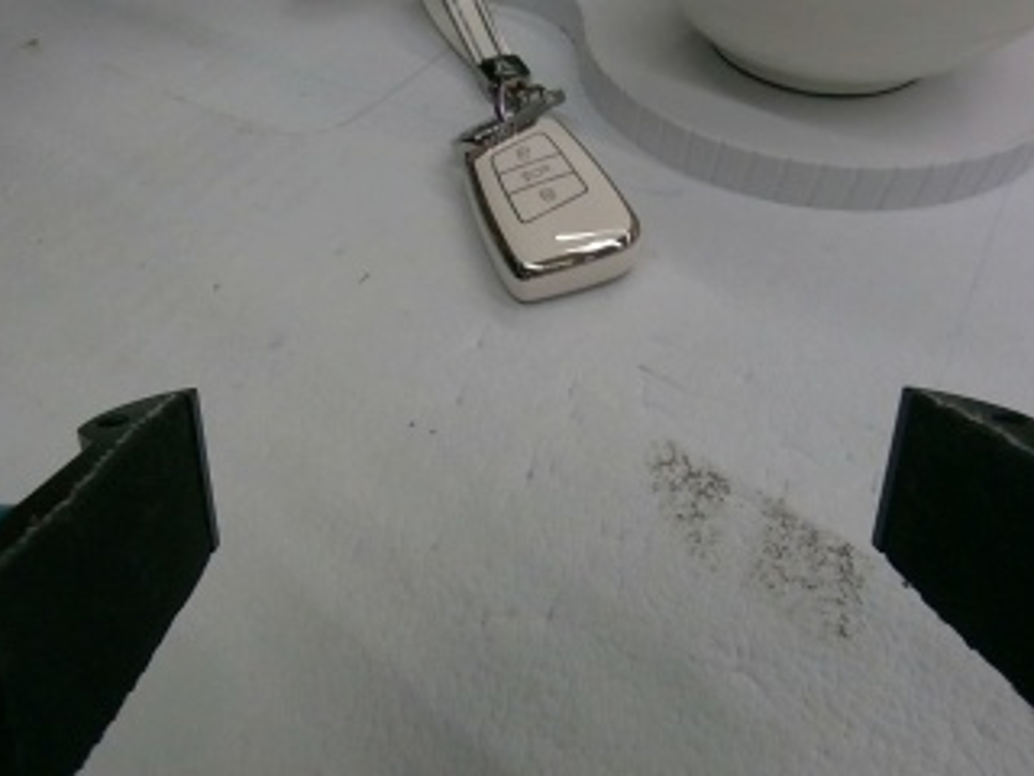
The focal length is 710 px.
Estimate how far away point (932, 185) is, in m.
0.21
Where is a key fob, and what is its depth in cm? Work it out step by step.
Pixel: (557, 218)
Edge pixels: (486, 235), (609, 185)
Span in the image = √((609 − 486)² + (235 − 185)²) = 133 px
Physical span ≈ 3.8 cm
Depth = focal length × physical span / span in the image = 710 × 3.8 / 133 = 20.3 cm
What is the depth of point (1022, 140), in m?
0.21
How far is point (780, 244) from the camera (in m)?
0.21
